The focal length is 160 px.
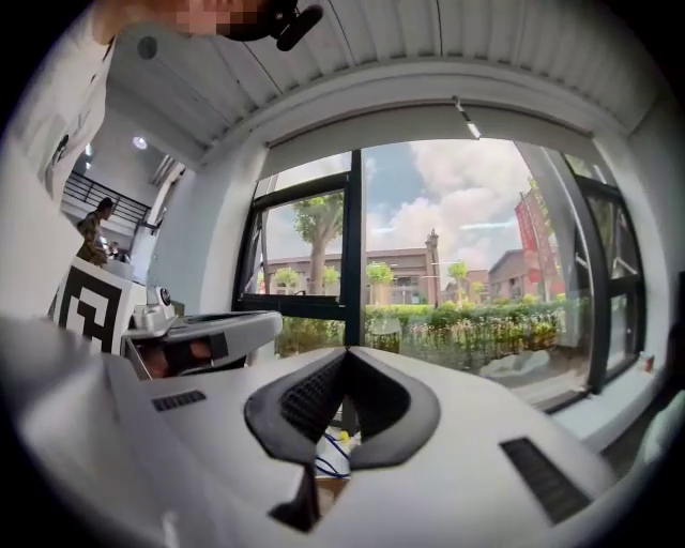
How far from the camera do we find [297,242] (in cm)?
104.6

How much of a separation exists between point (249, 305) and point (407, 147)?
4.891 feet

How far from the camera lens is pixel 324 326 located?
0.929 meters

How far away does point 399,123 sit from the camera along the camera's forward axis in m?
0.858

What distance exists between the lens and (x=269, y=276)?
1074 millimetres

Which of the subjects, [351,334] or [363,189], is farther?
[363,189]

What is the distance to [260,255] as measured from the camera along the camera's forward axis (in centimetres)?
119.9

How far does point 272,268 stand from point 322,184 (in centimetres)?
67.8

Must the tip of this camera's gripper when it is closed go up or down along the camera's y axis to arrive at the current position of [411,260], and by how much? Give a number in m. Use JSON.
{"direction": "up", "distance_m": 0.098}

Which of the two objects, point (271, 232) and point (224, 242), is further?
point (271, 232)

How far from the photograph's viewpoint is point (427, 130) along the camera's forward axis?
2.585ft

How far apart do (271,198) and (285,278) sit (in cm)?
67.1

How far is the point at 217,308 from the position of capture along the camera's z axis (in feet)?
2.949

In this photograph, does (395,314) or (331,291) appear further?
(331,291)

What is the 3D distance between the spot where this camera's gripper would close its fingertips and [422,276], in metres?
0.740

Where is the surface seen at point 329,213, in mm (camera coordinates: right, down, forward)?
(-126, -362, 1004)

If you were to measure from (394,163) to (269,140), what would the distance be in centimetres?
127.5

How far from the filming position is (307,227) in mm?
1039

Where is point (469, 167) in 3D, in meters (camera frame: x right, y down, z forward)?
(0.717, -0.608, 0.729)

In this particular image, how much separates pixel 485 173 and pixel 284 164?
1423mm

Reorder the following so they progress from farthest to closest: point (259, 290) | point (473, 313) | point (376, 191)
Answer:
point (259, 290) > point (376, 191) > point (473, 313)

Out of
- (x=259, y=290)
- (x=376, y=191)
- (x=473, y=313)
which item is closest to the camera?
(x=473, y=313)

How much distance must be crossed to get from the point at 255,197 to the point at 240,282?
0.722 m

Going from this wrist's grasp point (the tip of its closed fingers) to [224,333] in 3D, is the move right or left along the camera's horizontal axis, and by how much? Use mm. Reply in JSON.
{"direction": "left", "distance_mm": 86}

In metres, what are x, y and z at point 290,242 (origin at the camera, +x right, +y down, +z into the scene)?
(-0.400, -0.187, 1.067)

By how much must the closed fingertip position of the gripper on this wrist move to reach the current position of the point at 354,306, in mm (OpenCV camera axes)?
(36, 124, 650)

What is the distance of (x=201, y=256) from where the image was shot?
34.54 inches
